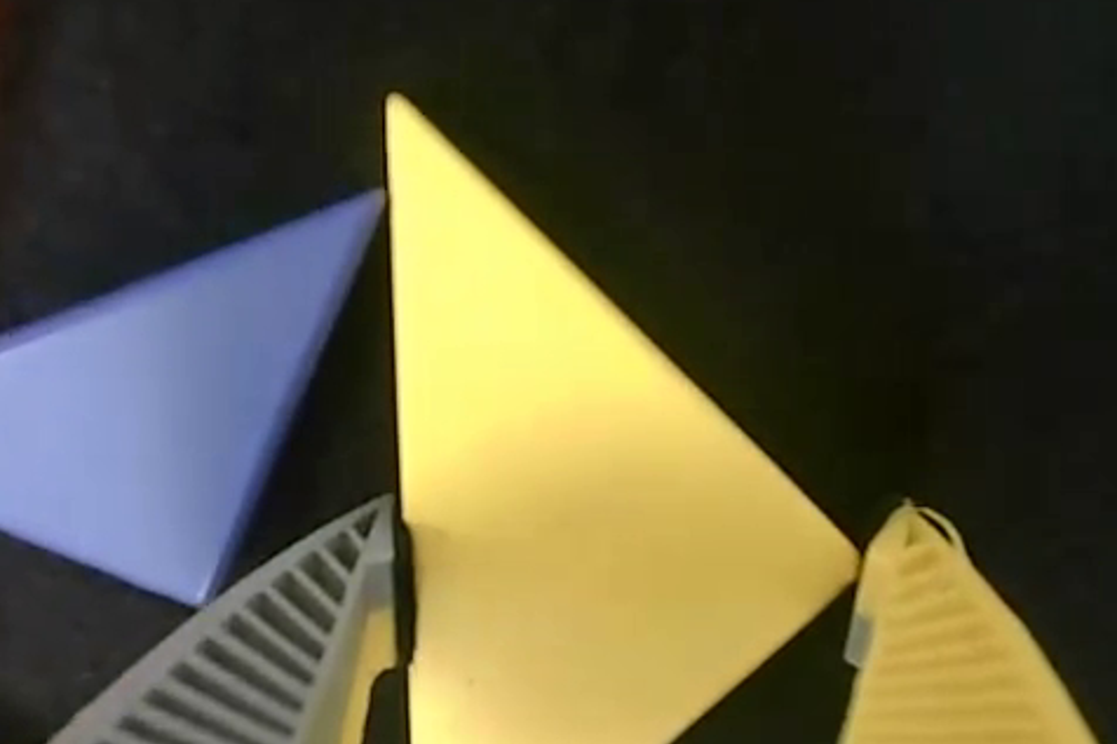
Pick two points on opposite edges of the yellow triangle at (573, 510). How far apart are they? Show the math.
Actual size ≈ 4.3 cm
Edges: (406, 517), (807, 501)
Size in pixels = sqrt((807 - 406)^2 + (517 - 501)^2) = 401 px
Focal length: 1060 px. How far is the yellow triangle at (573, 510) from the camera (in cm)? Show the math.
Distance from the camera = focal length * actual size / size in pixels = 1060 * 4.3 / 401 = 11.4 cm
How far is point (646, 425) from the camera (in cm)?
11.4
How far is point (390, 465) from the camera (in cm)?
12.1
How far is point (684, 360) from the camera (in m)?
0.114
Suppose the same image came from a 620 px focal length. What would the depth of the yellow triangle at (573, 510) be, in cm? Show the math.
Distance from the camera = focal length * actual size / size in pixels = 620 * 4.3 / 401 = 6.6 cm
